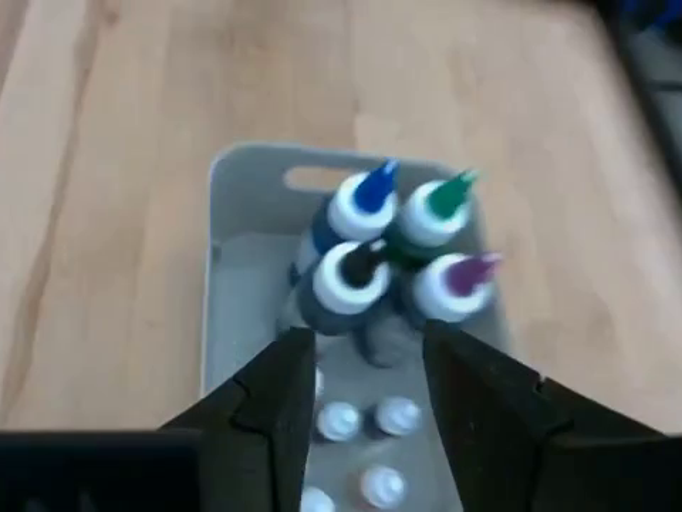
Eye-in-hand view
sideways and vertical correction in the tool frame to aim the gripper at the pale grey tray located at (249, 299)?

The in-plane displacement from the gripper axis to the pale grey tray located at (249, 299) amounts to 56 millimeters to the left and 61 millimeters down.

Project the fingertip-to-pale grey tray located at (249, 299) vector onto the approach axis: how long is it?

149 millimeters forward.

